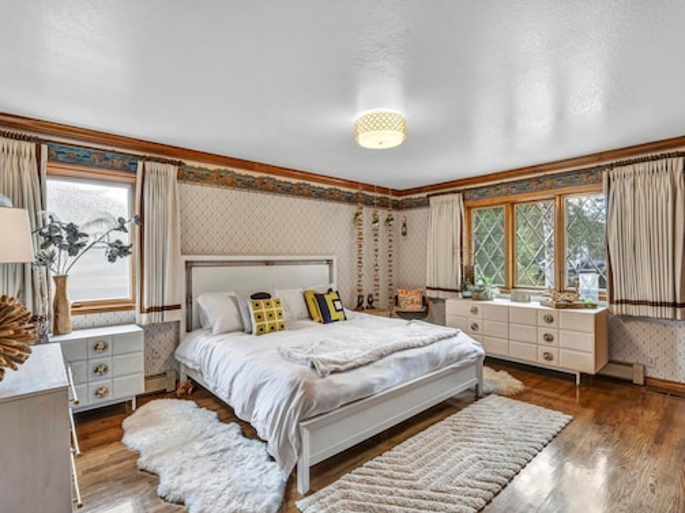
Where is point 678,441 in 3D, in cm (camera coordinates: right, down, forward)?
(244, 135, 264)

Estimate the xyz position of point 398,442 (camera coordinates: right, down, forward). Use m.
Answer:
(0.41, 1.37, 2.65)

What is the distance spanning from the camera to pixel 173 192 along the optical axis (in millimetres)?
3639

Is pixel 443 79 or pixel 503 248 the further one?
pixel 503 248

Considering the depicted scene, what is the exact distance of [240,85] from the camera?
7.78 ft

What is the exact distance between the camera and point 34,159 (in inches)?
117

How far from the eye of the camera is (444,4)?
63.4 inches

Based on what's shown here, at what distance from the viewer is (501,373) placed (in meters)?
4.14

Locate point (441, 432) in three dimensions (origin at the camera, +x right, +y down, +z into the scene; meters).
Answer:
(0.76, 1.35, 2.78)

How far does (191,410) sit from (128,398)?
1.73 feet

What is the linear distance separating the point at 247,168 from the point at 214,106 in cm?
155

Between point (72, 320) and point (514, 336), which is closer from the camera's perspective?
point (72, 320)

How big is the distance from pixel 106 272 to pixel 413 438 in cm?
311

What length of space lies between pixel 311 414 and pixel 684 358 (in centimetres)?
373

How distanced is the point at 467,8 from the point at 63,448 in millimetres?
2359

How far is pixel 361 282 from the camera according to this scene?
563 cm

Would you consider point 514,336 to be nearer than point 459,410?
No

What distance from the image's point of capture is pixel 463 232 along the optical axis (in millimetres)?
5178

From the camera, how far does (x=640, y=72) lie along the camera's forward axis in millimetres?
2223

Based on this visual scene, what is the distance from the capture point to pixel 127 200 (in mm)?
3582

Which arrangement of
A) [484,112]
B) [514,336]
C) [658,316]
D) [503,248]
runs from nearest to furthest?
[484,112]
[658,316]
[514,336]
[503,248]

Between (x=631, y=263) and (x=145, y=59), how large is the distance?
450cm

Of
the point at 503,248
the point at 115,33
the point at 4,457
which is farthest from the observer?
the point at 503,248
